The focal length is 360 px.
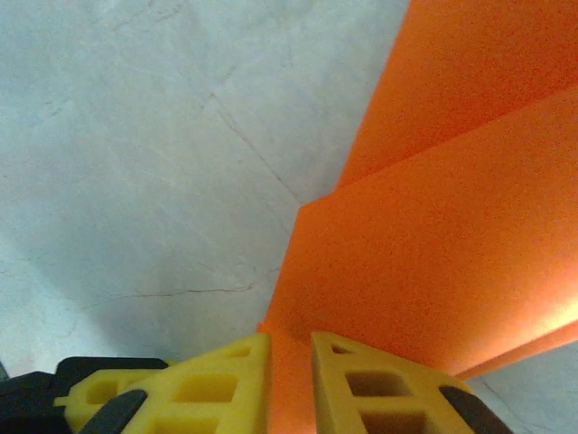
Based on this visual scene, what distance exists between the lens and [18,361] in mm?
267

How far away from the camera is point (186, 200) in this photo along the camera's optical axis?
11.6 centimetres

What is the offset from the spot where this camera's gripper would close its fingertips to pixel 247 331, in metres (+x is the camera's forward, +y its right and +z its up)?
(0.029, -0.014, -0.004)

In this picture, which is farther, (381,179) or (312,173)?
(312,173)

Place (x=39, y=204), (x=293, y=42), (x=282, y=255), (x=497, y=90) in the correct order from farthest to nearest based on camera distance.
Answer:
(x=39, y=204)
(x=282, y=255)
(x=293, y=42)
(x=497, y=90)

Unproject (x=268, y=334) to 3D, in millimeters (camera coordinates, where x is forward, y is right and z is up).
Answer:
(87, -4, -29)

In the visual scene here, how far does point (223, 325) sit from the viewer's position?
0.127 metres

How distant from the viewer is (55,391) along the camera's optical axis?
0.395ft

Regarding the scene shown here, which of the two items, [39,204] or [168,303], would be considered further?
[39,204]

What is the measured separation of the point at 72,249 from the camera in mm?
166

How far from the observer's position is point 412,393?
6.2 cm

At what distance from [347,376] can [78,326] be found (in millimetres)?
177

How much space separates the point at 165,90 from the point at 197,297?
0.071 meters

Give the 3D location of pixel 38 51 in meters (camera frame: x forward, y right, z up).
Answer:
(0.131, -0.092, 0.062)

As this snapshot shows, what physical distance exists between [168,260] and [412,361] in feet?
0.302

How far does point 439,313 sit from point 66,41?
141mm

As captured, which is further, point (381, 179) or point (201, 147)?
point (201, 147)

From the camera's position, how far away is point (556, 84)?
0.168ft

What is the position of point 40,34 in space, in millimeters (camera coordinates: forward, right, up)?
(127, -88, 66)

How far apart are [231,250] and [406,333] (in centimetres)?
6.1

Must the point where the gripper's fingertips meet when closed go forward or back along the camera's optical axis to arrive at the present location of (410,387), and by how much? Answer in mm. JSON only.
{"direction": "back", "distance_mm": 30}

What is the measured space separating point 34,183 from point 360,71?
0.530 ft

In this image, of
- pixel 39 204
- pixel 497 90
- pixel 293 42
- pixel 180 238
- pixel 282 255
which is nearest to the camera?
pixel 497 90

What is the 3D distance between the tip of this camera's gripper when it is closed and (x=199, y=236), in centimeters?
4.9

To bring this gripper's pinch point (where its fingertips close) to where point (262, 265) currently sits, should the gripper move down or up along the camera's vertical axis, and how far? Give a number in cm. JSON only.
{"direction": "up", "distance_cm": 2.1}

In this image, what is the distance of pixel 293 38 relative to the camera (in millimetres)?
81

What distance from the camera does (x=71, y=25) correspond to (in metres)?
0.117
